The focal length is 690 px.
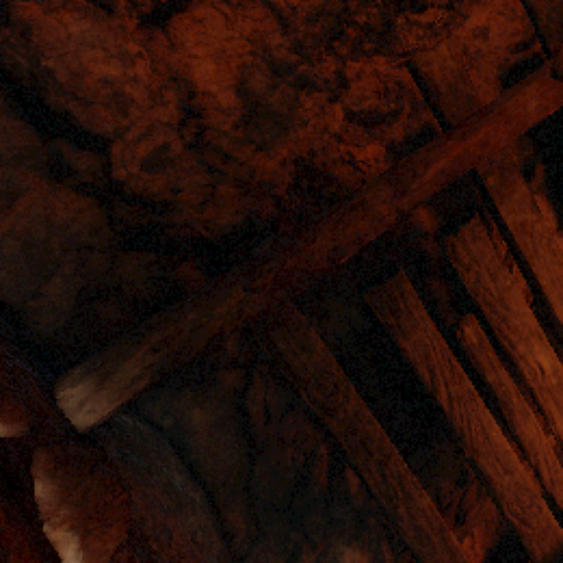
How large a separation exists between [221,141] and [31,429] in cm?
161

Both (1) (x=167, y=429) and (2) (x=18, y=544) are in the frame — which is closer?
(2) (x=18, y=544)

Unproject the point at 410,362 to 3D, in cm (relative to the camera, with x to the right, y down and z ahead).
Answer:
(70, 41, 359)

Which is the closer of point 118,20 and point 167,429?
point 118,20

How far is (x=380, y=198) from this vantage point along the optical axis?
3.17 metres

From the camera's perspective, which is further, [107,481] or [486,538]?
[486,538]

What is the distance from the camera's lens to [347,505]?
4.12m

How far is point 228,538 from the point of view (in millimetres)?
4136

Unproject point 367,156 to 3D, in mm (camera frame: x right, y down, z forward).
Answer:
(481, -678, 3666)

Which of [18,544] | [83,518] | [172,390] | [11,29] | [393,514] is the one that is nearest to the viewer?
[18,544]

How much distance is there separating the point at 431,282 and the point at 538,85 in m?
1.32

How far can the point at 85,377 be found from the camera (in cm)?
316

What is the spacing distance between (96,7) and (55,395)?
1.81m

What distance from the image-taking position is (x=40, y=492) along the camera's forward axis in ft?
8.30

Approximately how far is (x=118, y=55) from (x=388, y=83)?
53.4 inches

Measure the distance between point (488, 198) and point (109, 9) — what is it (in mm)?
2080

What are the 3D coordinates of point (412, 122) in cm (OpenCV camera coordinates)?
(73, -88, 366)

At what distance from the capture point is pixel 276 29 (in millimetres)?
3490

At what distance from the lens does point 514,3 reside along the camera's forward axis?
3.66 metres

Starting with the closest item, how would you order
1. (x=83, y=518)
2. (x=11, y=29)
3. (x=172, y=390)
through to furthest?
1. (x=83, y=518)
2. (x=11, y=29)
3. (x=172, y=390)

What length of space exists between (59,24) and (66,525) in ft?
7.40

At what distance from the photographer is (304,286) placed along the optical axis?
319 centimetres

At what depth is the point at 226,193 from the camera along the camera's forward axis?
369 cm
